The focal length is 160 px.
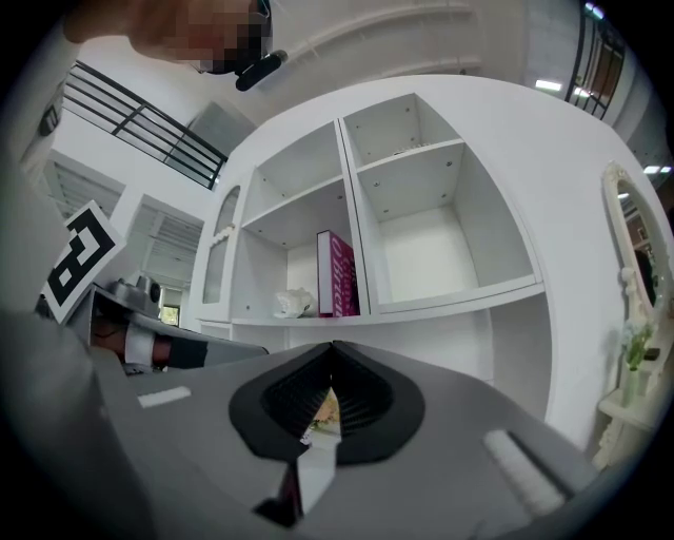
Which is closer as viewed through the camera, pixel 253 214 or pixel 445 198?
pixel 445 198

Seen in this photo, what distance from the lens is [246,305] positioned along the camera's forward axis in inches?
18.16

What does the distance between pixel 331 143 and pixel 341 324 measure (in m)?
0.622

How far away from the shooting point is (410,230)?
47.5 cm

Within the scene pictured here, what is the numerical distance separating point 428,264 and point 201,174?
2.805 meters

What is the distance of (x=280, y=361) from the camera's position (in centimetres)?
6.8

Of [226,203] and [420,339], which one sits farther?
[226,203]

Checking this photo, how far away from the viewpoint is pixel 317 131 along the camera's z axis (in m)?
0.473

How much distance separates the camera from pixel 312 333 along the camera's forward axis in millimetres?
542

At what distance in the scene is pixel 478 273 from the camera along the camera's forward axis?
0.341 metres

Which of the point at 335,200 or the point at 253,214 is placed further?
the point at 253,214

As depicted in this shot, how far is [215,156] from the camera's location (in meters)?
1.822

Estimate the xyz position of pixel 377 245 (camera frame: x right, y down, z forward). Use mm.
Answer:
(99, -45, 360)

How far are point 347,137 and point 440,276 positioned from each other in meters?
0.477

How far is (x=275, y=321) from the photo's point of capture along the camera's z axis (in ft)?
1.084

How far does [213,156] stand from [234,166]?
2.890ft

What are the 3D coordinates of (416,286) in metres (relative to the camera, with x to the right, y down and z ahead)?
(0.236, 0.062, 0.429)
